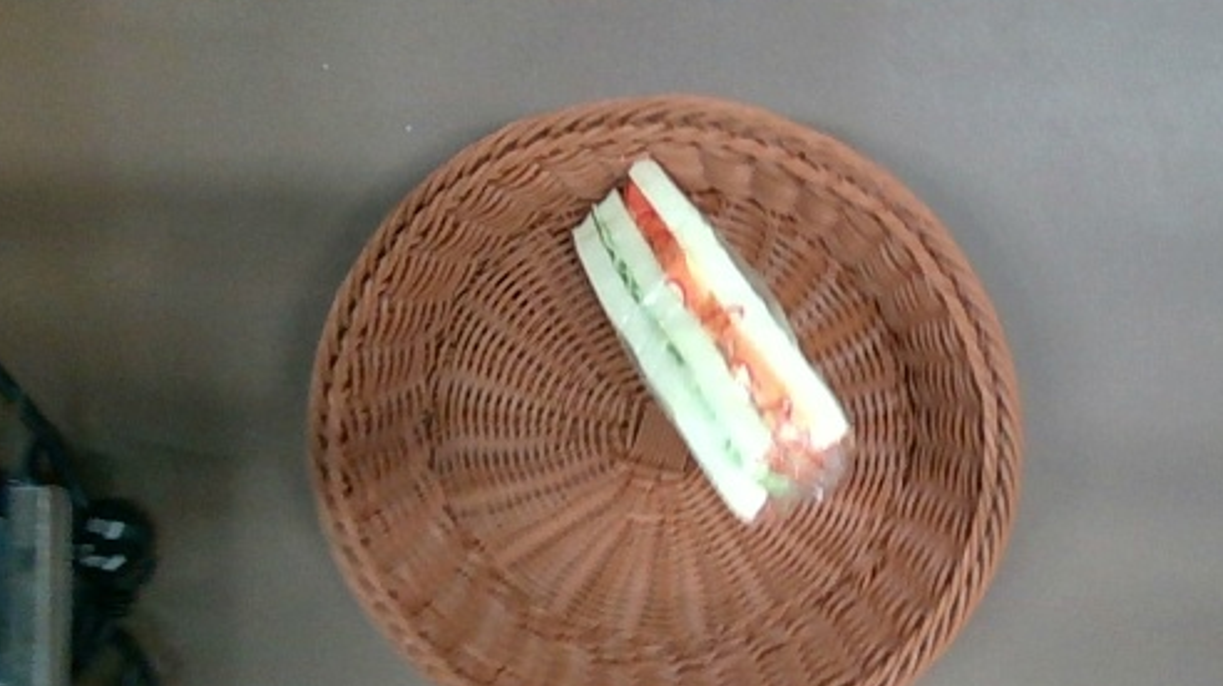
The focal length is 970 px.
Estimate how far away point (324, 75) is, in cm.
41.0
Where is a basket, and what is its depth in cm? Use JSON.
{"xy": [530, 533], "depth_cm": 45.0}
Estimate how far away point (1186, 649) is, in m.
0.476
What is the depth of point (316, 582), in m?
0.472
